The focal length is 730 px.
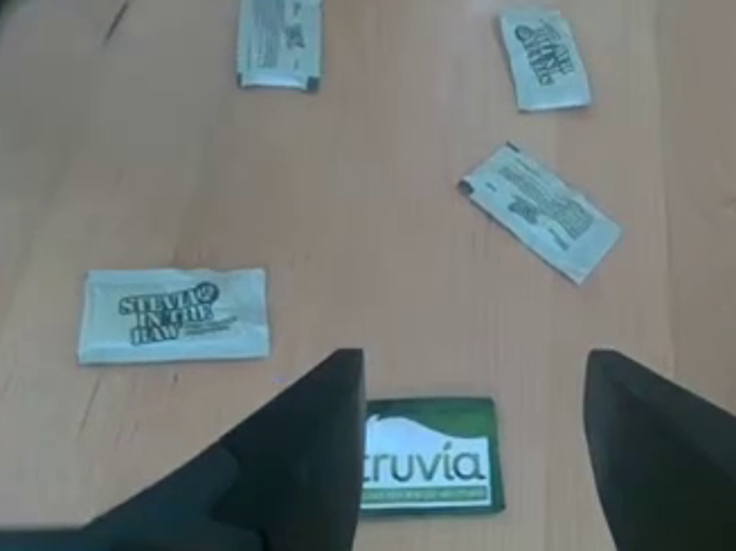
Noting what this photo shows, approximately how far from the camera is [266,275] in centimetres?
26.8

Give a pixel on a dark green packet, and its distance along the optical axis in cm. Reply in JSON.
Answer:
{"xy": [426, 457], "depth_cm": 24.0}

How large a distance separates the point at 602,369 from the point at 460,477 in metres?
0.150

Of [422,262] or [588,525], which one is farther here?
[422,262]

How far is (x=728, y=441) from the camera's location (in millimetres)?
74

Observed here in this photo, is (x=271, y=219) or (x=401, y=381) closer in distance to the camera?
(x=401, y=381)

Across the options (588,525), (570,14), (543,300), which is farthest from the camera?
(570,14)

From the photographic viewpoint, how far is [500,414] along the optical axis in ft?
0.827

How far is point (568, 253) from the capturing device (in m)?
0.284

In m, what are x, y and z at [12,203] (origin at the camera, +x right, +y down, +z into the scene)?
(-0.129, -0.026, 0.270)

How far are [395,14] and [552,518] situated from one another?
22.5 centimetres

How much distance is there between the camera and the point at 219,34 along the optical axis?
12.45 inches

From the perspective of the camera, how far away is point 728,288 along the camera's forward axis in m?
0.285

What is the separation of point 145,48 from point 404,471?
0.666ft

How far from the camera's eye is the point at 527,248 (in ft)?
0.931

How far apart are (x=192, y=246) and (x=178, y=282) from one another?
0.63 inches

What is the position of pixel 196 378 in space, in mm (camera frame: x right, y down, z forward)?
(-57, 35, 247)

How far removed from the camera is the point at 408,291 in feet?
0.887
